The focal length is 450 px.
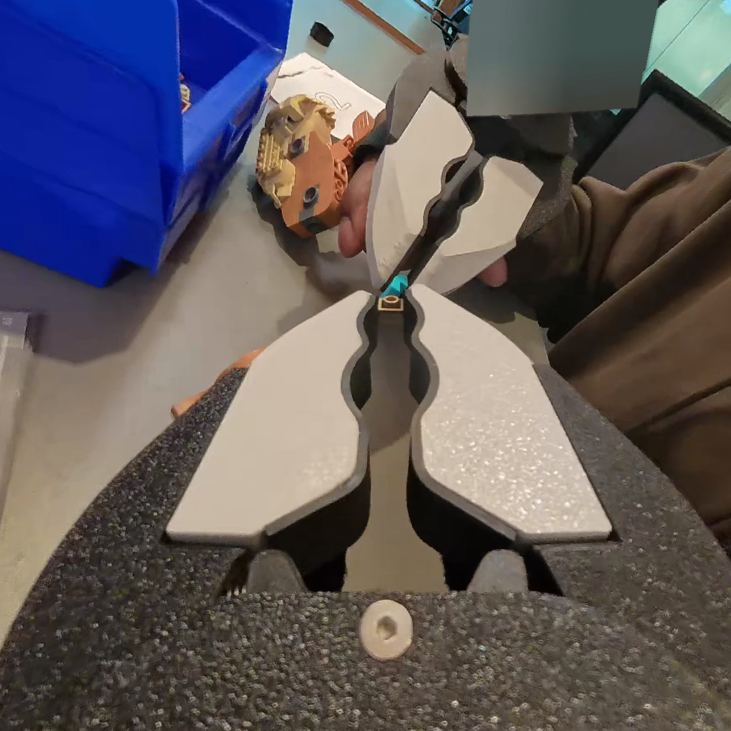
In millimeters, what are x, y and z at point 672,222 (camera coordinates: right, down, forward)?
(250, -118, 337)

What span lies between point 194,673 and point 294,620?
0.01 meters

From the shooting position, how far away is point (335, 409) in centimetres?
8.6

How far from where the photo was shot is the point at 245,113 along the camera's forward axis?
0.764 ft

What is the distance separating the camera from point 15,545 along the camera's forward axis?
0.460 feet

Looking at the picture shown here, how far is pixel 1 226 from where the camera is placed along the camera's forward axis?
0.18 meters

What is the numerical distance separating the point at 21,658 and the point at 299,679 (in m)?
0.03

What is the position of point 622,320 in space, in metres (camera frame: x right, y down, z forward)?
(0.201, -0.037, 0.333)

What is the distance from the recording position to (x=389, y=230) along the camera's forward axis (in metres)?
0.15

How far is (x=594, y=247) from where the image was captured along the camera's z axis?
0.39 m

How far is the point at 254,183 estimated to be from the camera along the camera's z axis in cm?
31.8

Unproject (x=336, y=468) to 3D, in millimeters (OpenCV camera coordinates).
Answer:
(-4, 16, 75)

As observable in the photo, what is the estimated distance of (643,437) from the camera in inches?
10.38

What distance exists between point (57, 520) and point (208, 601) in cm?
11.7

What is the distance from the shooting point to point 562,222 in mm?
359

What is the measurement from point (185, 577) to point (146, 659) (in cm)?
1.1

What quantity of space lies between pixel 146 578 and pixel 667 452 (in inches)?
10.76
